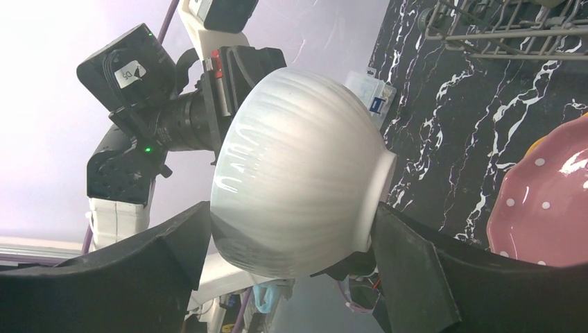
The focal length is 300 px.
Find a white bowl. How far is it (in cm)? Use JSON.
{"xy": [305, 163], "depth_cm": 12.1}
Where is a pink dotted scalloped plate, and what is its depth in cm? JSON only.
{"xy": [537, 222], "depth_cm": 25.0}
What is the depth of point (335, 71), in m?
0.707
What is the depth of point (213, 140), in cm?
23.4
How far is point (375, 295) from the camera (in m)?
0.489
